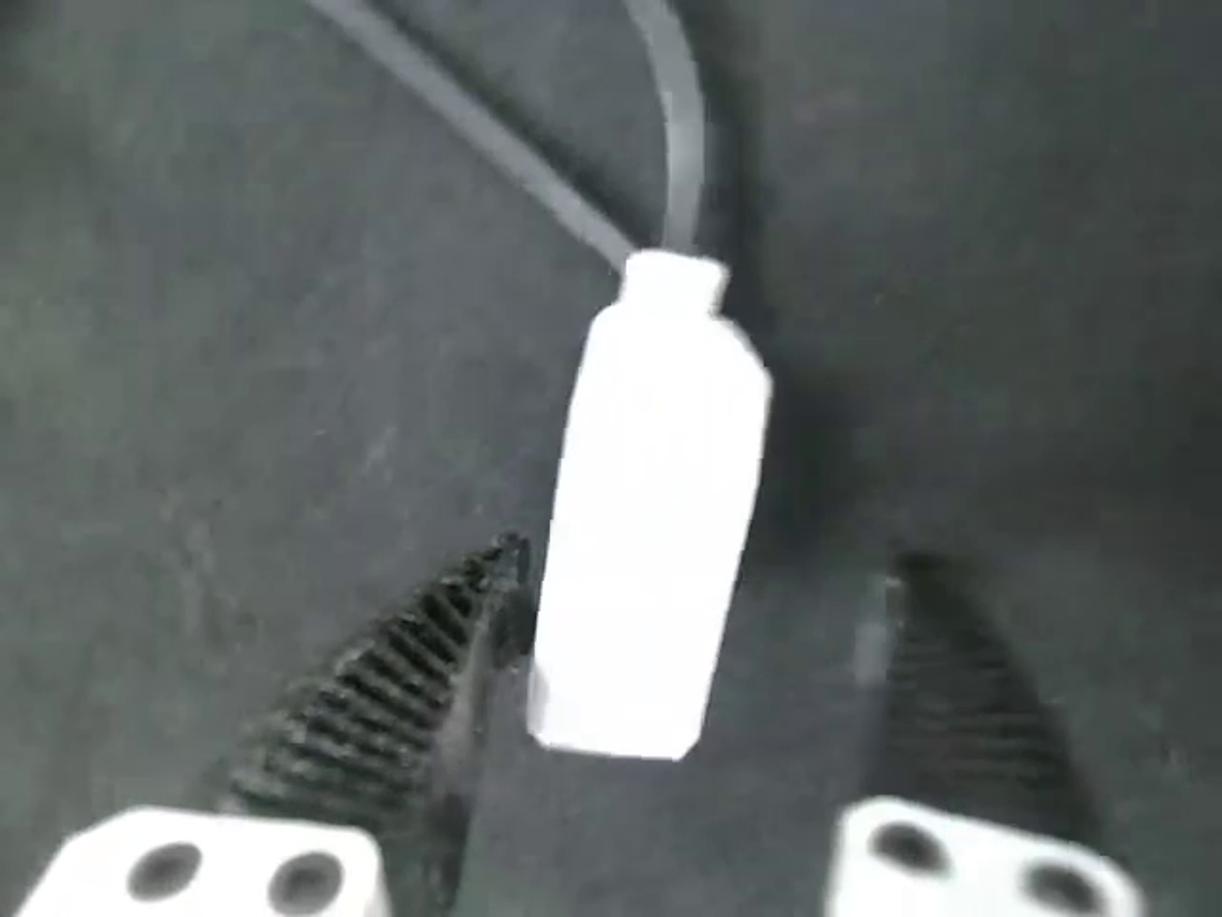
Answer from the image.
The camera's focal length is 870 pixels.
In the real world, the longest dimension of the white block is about 6.1 cm.
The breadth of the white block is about 2.2 cm.
